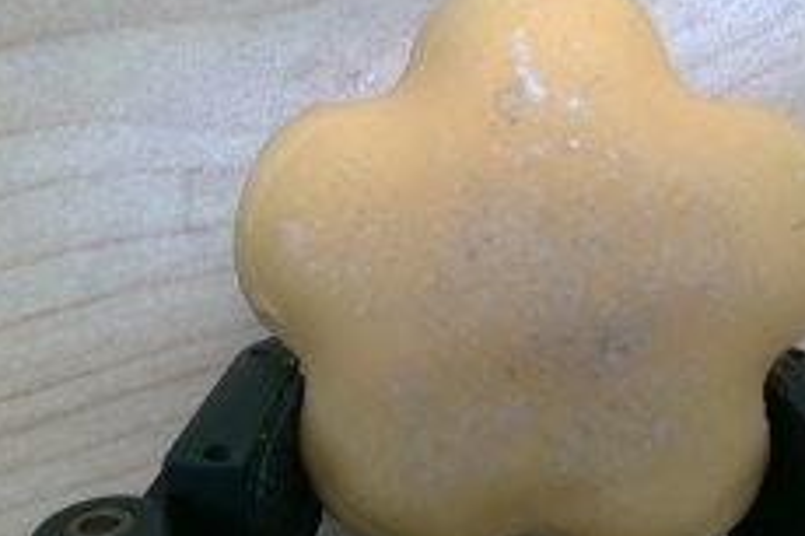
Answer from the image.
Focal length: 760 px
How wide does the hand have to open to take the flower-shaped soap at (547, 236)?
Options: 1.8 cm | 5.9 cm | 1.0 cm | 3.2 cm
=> 5.9 cm
